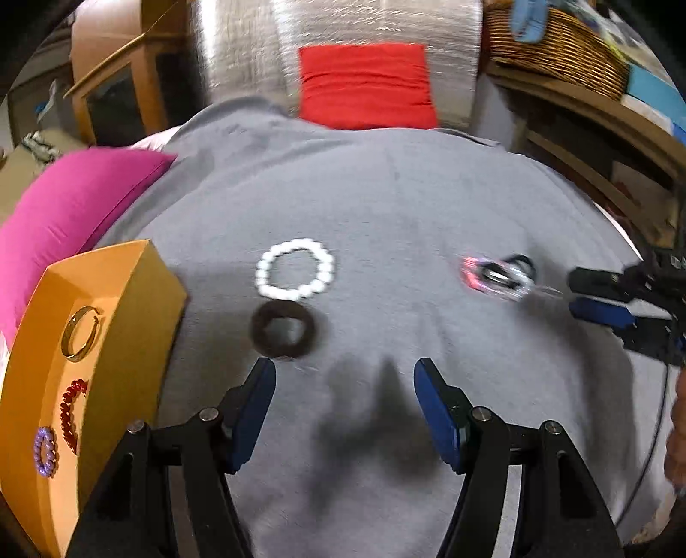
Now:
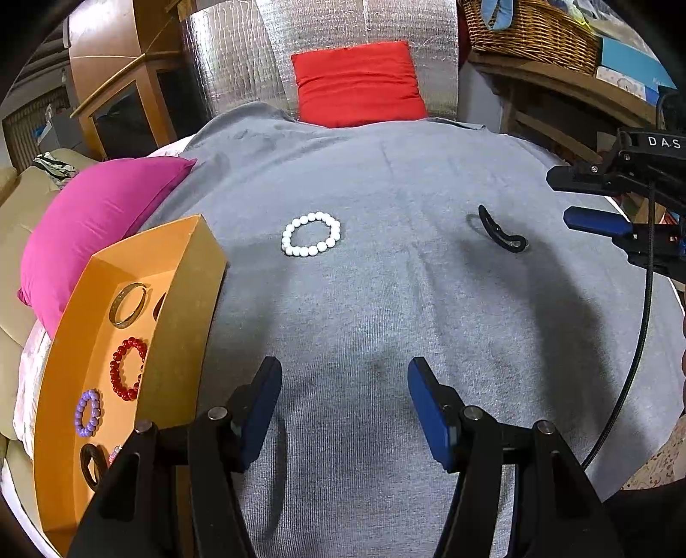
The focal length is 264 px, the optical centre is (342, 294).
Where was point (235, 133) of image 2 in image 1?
[225, 127]
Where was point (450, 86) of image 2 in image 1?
[464, 96]
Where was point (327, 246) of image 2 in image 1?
[312, 290]
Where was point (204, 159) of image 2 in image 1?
[186, 154]
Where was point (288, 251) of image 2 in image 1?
[262, 291]
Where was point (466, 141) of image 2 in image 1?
[482, 159]
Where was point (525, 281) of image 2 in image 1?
[552, 356]
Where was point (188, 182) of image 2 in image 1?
[165, 180]
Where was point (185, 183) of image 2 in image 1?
[161, 182]
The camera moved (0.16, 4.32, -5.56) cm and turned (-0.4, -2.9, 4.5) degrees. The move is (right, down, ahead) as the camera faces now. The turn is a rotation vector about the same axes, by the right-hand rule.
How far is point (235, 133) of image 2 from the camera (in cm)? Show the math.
In image 1: (225, 127)
Lens distortion: too large to triangulate
Depth ≈ 47.8 cm
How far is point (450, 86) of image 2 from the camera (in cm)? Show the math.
In image 1: (464, 96)
Lens distortion: too large to triangulate
Depth ≈ 69.3 cm
